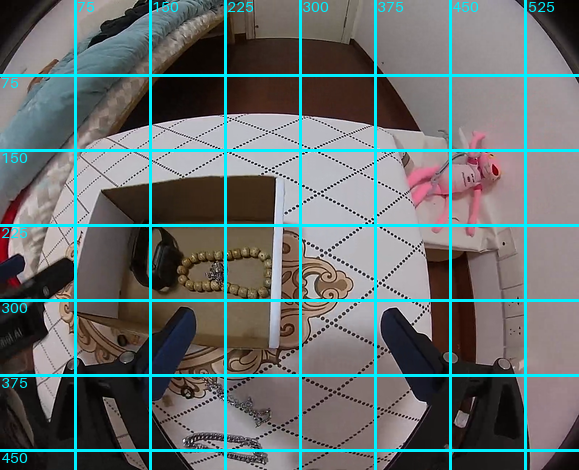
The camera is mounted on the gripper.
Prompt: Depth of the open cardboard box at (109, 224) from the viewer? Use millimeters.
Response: 168mm

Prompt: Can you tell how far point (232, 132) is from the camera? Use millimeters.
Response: 265mm

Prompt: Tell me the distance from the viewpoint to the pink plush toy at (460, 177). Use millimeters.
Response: 486mm

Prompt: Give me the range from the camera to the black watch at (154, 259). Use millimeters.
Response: 170mm

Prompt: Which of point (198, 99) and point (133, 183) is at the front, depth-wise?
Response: Point (133, 183)

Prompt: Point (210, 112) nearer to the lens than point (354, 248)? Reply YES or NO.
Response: NO

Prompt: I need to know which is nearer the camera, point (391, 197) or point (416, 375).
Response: Point (416, 375)

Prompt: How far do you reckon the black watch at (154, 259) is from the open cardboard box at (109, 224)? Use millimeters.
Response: 68mm

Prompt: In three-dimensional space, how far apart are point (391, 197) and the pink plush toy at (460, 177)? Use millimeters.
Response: 477mm

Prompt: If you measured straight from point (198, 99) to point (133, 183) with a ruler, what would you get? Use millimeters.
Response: 1037mm

